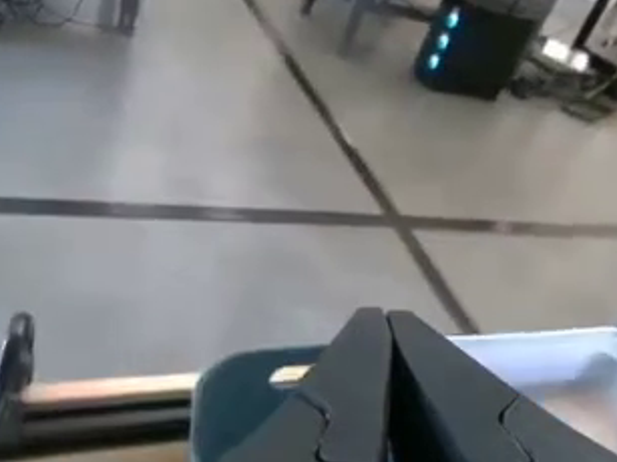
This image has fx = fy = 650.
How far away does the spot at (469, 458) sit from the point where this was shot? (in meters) 0.06 m.
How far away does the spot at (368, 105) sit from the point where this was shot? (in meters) 3.09 m.
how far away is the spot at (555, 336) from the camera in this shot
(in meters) 0.42 m.
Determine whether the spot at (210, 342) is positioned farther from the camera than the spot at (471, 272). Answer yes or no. No.
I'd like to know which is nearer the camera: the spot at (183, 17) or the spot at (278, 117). The spot at (278, 117).
